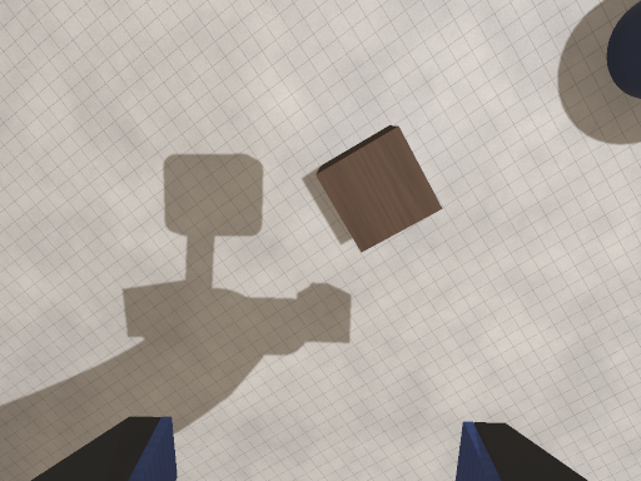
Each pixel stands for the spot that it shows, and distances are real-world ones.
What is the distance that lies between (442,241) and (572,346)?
0.12 meters

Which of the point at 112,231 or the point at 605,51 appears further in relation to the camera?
the point at 112,231

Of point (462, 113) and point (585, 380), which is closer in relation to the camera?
point (462, 113)

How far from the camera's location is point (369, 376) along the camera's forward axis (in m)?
0.31

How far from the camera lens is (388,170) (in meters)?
0.23

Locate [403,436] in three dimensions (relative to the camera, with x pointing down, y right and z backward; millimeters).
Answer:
(144, 61, -326)

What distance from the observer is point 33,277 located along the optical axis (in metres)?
0.31

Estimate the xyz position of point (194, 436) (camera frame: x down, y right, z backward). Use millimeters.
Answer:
(148, -95, -335)

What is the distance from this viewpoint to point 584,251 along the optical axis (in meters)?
0.28

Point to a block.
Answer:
(378, 188)

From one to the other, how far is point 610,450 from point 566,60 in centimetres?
27.1

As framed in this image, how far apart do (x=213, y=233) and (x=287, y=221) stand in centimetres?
5.0

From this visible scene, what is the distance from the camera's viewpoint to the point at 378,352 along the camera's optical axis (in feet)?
1.01

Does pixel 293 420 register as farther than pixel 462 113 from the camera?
Yes

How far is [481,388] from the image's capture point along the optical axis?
0.31 meters

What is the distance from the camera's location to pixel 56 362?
12.76 inches

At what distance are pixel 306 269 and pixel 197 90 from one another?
0.430 ft

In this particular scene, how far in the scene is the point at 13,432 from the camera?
1.122 feet
